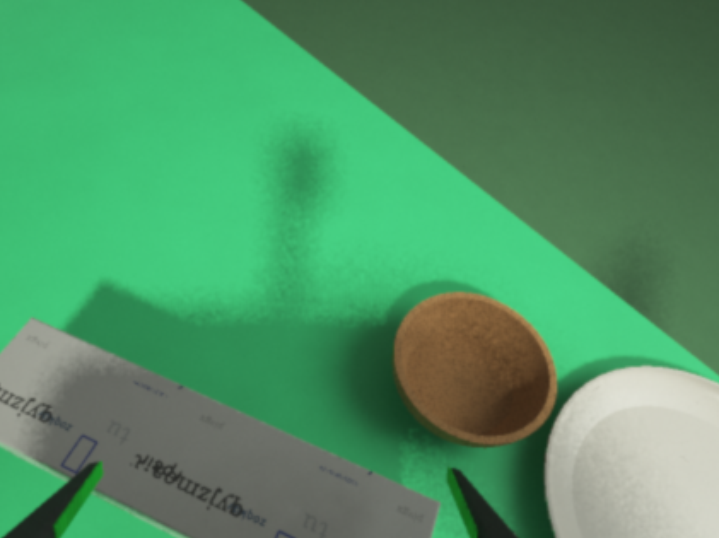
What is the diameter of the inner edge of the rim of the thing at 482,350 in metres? Approximately 0.074 m
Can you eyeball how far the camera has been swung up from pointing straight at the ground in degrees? Approximately 36°
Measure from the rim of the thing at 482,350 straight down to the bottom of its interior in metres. Approximately 0.025 m
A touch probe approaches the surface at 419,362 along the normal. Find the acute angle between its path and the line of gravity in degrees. Approximately 1°
